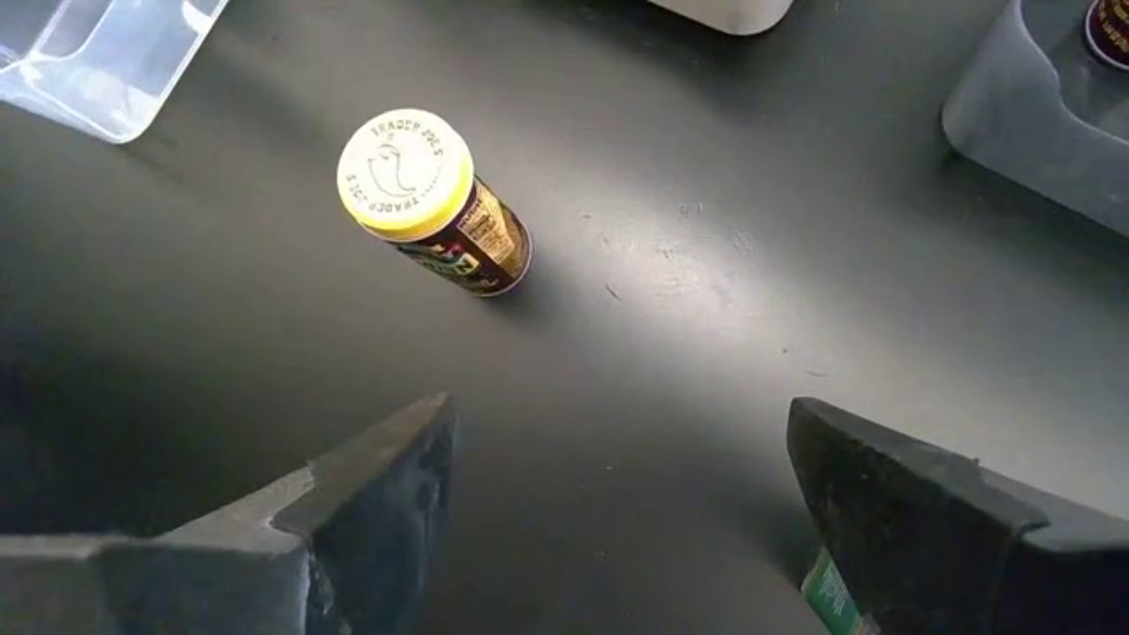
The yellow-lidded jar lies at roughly 210 mm from the camera.
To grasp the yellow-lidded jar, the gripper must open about 43 mm.
